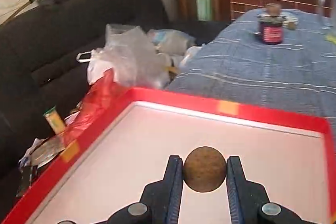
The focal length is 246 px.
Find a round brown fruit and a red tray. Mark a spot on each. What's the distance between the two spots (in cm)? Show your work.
Round brown fruit: pixel (205, 174), depth: about 11.2 cm
Red tray: pixel (230, 109), depth: about 29.6 cm
Gap across the image: about 3.9 cm
Depth gap = 29.6 - 11.2 = 18.4 cm
Straight-line distance = sqrt(gap across the image^2 + depth gap^2) = sqrt(3.9^2 + 18.4^2) = 18.8 cm
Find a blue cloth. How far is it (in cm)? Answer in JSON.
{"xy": [285, 77], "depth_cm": 40.0}
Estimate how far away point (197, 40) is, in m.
1.170
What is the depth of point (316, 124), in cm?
26.7
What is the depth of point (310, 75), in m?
0.402
